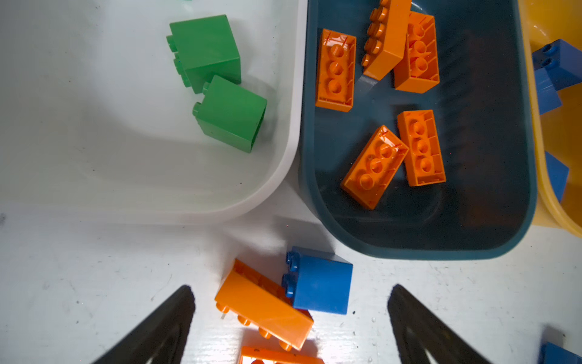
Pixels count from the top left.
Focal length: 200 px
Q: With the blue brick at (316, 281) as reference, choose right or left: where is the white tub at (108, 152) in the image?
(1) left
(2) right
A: 1
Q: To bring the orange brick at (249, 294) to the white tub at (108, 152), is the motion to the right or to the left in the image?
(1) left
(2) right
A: 1
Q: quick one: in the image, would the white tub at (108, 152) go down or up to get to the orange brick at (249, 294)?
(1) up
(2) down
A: 2
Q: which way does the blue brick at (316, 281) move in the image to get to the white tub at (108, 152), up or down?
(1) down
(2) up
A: 2
